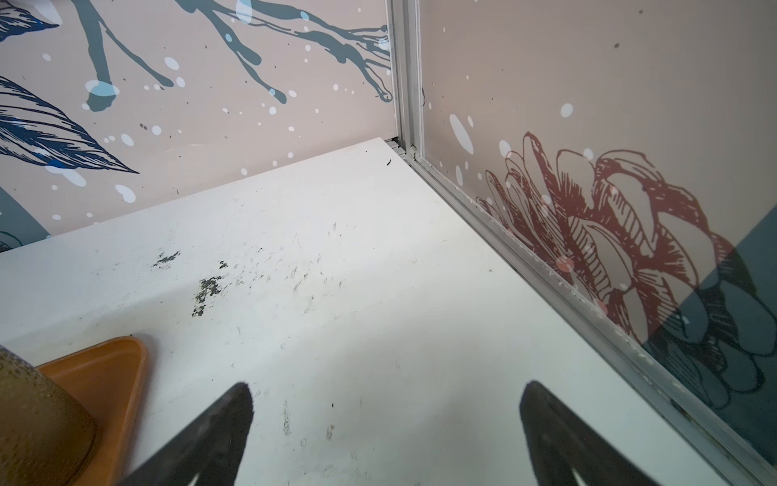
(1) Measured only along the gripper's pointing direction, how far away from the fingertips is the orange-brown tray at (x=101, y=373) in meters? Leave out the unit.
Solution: 0.094
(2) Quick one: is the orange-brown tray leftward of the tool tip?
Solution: yep
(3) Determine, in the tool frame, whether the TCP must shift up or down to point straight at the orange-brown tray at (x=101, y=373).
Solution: down
